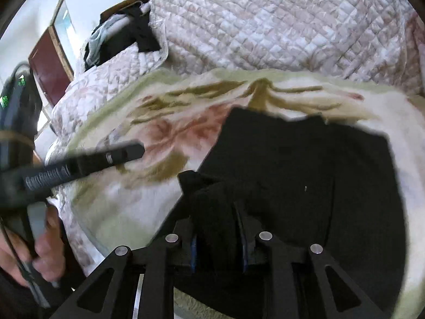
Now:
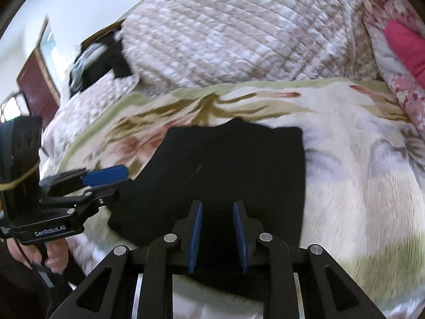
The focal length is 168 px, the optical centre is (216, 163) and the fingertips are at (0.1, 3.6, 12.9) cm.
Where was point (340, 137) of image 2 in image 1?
[410, 156]
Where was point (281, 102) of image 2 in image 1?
[353, 103]
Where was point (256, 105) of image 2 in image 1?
[328, 101]
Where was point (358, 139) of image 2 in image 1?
out of view
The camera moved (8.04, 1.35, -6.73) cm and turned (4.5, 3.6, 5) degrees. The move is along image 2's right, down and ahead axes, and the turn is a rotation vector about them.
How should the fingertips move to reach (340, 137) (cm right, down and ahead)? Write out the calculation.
Match in image 1: (410, 156)
Lens distortion: too large to triangulate
Depth by eye ≈ 19.0 cm
Right of the camera ≈ 17.7 cm
Down from the camera ≈ -3.7 cm
Offset = (right, down, depth) - fingertips = (17.7, -3.7, 19.0) - (0.1, 3.6, 12.9) = (17.6, -7.3, 6.1) cm
Would the fingertips close on that exact spot? no
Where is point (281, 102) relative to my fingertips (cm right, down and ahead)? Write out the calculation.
Match in image 1: (353, 103)
Lens distortion: too large to triangulate
Depth by eye ≈ 27.7 cm
Right of the camera ≈ 12.0 cm
Down from the camera ≈ -11.2 cm
Offset = (right, down, depth) - fingertips = (12.0, -11.2, 27.7) - (0.1, 3.6, 12.9) = (11.9, -14.8, 14.8) cm
Would the fingertips close on that exact spot? no
